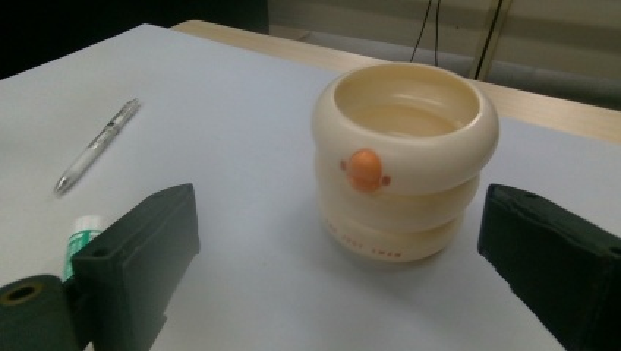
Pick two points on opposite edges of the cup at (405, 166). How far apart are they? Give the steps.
True size ≈ 12.5 cm
Opposite edges: (405, 63), (405, 261)
Apparent size = 261 - 63 = 198 px
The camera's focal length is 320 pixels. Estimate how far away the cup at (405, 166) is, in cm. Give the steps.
Distance = focal length * true size / apparent size = 320 * 12.5 / 198 = 20.2 cm
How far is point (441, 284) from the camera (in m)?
0.197
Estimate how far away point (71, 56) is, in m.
0.504
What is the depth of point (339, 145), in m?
0.158
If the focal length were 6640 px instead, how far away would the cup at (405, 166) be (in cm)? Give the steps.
Distance = focal length * true size / apparent size = 6640 * 12.5 / 198 = 419.2 cm
